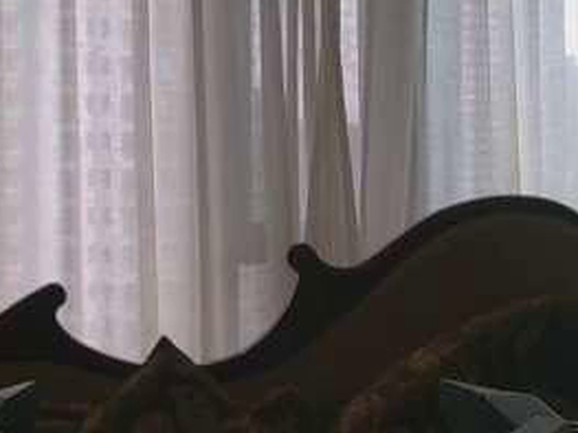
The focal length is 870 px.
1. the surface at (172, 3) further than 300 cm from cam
No
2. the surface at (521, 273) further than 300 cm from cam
No
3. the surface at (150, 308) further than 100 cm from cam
Yes
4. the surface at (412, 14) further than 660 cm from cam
No
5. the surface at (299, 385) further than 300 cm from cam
No
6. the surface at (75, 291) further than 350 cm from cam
No
